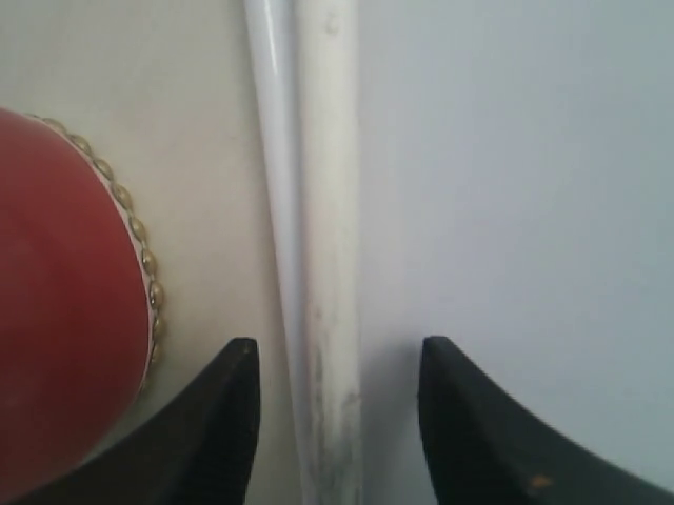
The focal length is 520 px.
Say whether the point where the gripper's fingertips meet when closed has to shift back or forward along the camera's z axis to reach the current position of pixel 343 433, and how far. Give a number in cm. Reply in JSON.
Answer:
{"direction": "forward", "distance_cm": 2.3}

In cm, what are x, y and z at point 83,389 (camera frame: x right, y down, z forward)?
(-6.9, 4.3, 14.4)

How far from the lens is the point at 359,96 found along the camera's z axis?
0.126m

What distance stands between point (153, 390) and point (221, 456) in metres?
0.123

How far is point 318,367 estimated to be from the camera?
142 mm

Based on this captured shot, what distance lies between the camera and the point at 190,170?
0.162 m

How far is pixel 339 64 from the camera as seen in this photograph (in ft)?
0.416

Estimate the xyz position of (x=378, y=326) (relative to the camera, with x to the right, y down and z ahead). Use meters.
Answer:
(0.012, 0.025, 0.138)

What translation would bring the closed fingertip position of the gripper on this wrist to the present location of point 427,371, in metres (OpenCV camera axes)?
(0.018, -0.004, -0.011)

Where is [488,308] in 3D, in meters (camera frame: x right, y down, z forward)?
(0.036, 0.018, 0.123)

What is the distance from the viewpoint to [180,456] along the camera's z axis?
0.234ft

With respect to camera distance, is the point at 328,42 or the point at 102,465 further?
the point at 328,42

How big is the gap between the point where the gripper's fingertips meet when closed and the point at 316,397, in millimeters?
26

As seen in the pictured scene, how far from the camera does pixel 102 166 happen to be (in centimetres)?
17.2

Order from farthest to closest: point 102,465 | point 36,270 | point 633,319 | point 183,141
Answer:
point 183,141, point 36,270, point 633,319, point 102,465

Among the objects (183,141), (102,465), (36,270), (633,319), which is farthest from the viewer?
(183,141)

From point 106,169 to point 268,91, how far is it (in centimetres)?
7.4

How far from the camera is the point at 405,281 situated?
5.18 inches

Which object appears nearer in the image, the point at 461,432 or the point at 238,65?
the point at 461,432

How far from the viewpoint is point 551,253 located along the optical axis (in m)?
0.114

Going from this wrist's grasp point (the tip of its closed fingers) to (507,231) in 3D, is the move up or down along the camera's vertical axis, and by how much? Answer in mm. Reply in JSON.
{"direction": "up", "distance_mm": 34}

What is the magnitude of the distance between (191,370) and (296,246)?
0.075 meters

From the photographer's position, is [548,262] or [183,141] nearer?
[548,262]

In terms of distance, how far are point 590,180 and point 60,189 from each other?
0.137 metres

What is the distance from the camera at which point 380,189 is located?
12.9 centimetres

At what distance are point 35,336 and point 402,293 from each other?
0.302ft

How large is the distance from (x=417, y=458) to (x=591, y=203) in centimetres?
8.1
